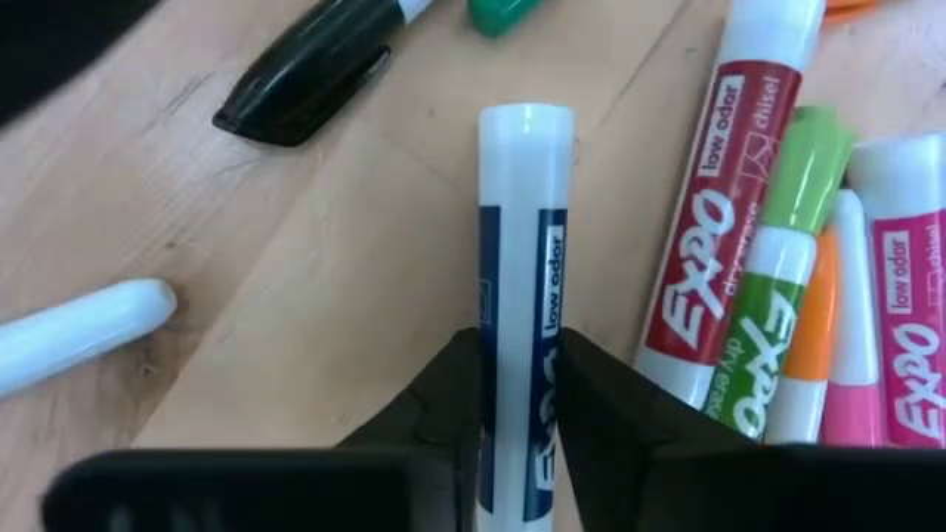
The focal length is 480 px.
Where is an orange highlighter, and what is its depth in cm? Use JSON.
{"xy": [795, 408], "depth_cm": 12.0}
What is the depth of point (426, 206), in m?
0.097
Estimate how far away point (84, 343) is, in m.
0.084
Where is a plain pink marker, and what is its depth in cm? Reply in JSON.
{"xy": [852, 421], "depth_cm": 12.7}
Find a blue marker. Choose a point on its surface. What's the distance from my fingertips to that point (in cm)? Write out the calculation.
Where the fingertips would meet: at (521, 354), depth: about 11.0 cm
Blue marker: at (526, 130), depth: about 8.0 cm
Forward = object depth - fingertip depth = 8.0 - 11.0 = -3.0 cm
Right of the fingertips: about -0.2 cm
Down from the fingertips: about -4.2 cm
Total distance = sqrt(forward^2 + right^2 + down^2) = sqrt((-3.0)^2 + (-0.2)^2 + (-4.2)^2) = 5.2 cm
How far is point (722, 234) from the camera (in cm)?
10.4
